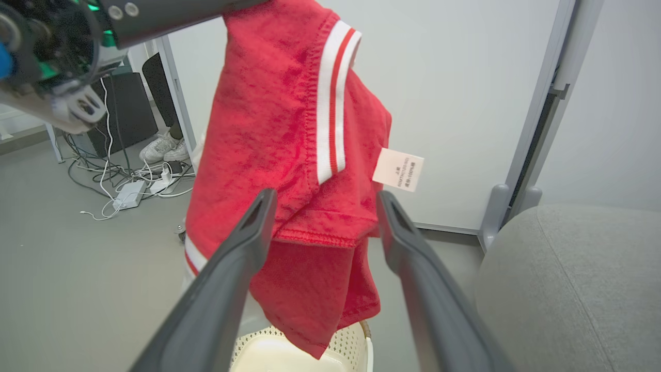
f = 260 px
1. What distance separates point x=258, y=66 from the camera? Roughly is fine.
12 cm.
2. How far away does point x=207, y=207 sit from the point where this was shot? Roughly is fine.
13 cm.
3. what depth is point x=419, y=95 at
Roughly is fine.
61 cm.
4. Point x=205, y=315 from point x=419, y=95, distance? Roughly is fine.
66 cm.
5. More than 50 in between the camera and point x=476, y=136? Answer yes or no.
No.
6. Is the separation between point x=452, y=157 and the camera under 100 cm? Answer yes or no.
Yes.
